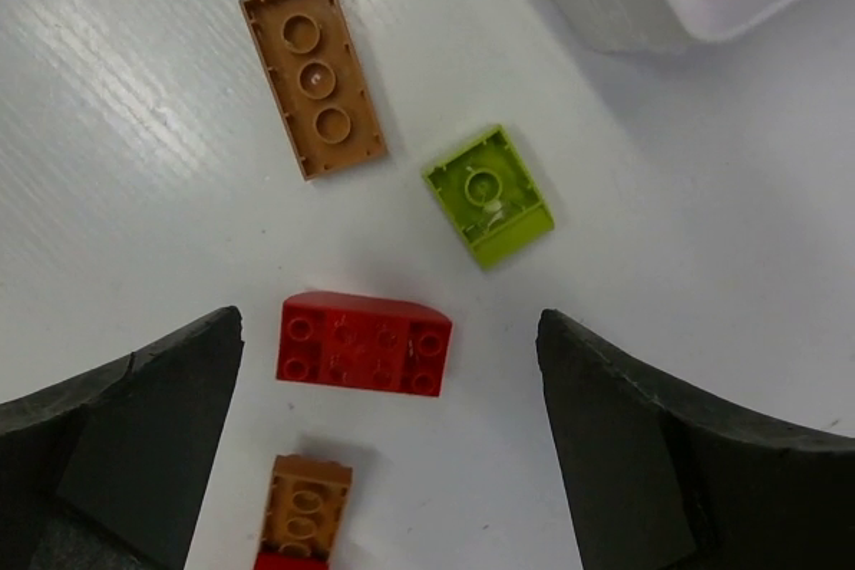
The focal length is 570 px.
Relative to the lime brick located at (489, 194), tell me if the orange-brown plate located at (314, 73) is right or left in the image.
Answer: left
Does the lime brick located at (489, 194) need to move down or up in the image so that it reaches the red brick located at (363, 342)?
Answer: down
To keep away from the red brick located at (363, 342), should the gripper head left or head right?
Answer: right
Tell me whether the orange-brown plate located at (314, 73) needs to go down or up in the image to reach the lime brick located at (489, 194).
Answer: down
